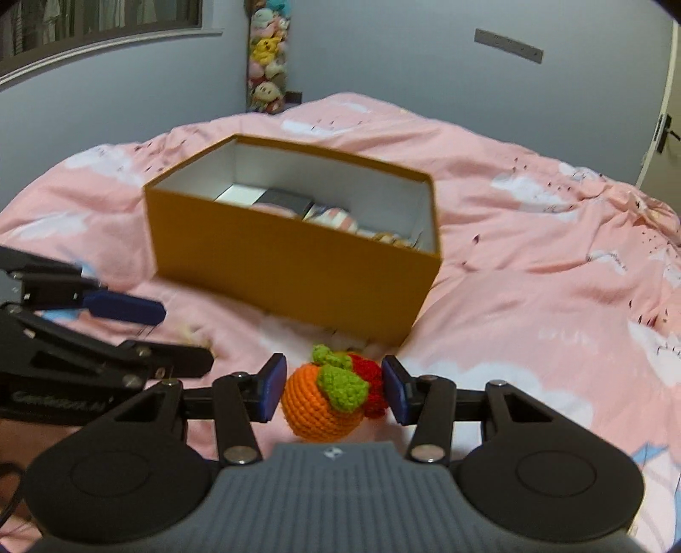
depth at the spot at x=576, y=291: 0.31 m
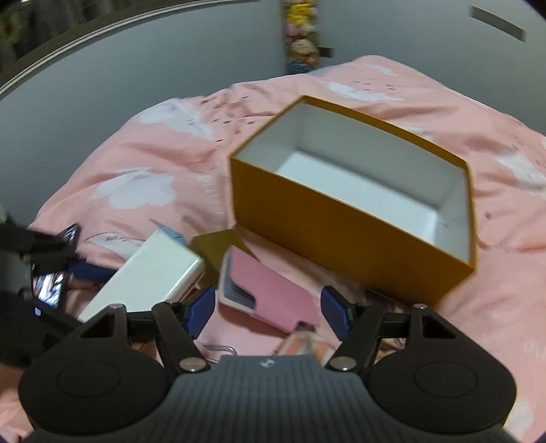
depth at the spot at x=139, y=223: 0.26 m
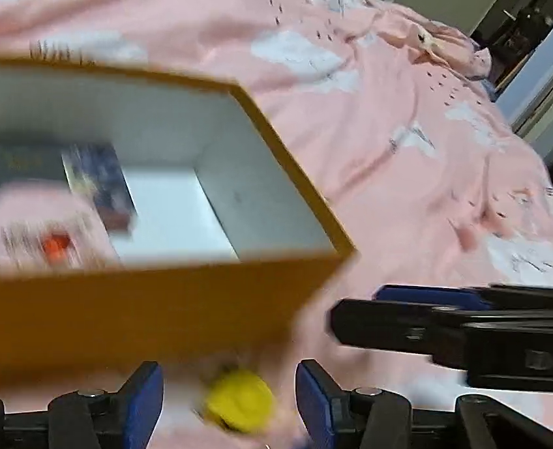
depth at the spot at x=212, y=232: 0.46 m
